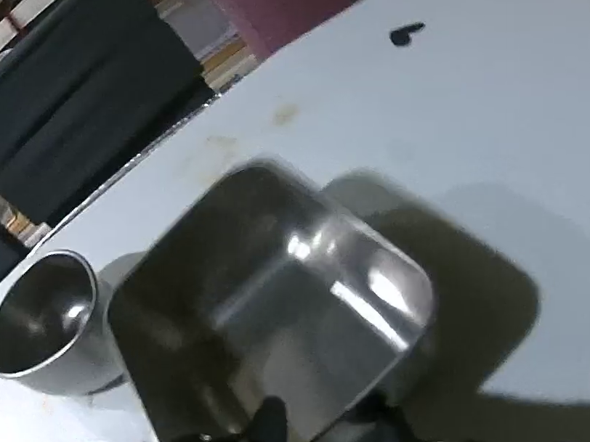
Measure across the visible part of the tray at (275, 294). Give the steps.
Real span ~ 9.6 cm
Opposite edges: (156, 438), (355, 216)
Span in pixels = sqrt((355 - 156)**2 + (438 - 216)**2) = 298 px
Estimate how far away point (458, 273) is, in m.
0.210
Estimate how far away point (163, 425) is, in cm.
16.8
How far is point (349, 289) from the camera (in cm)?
19.1
